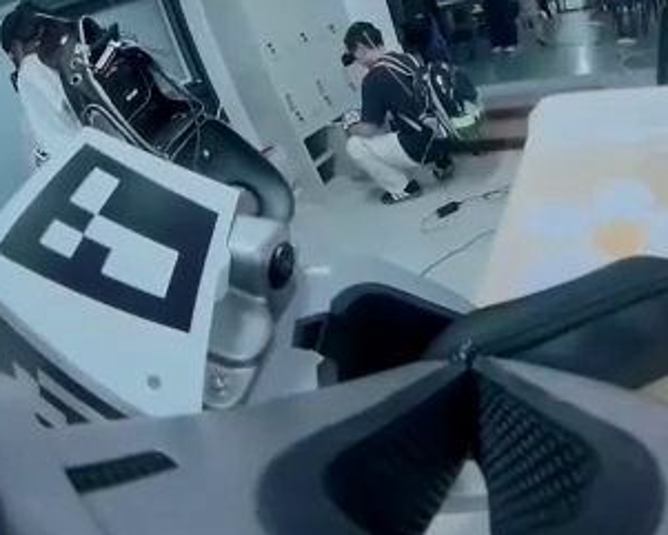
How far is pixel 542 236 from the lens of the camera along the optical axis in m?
0.246

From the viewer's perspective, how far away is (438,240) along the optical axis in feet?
4.921

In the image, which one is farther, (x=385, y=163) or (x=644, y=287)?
(x=385, y=163)

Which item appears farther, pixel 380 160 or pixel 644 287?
pixel 380 160

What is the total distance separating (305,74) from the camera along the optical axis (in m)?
1.981

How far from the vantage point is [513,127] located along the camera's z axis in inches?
68.24

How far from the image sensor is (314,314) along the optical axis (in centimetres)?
15.2

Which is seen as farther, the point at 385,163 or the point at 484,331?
the point at 385,163

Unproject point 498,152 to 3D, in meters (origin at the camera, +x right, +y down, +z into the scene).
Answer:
(0.976, -0.702, 1.792)

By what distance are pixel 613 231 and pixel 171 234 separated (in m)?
0.287

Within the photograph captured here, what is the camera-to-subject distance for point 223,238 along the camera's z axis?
121 millimetres

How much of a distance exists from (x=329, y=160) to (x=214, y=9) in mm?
1207

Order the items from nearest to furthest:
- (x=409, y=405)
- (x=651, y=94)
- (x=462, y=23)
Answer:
1. (x=409, y=405)
2. (x=651, y=94)
3. (x=462, y=23)

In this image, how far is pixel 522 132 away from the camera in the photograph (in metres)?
1.661

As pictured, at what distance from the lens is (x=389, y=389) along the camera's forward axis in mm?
96

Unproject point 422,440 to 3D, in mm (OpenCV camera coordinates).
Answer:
(22, 50, 92)

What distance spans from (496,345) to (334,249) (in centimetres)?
171.6

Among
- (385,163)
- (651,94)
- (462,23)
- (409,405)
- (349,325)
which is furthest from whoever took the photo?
(462,23)

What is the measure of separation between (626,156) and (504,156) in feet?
5.610

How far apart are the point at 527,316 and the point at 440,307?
53mm

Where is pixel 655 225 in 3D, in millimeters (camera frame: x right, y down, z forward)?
(252, -22, 183)

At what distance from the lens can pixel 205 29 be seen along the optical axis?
6.272ft

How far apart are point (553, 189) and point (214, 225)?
309 mm
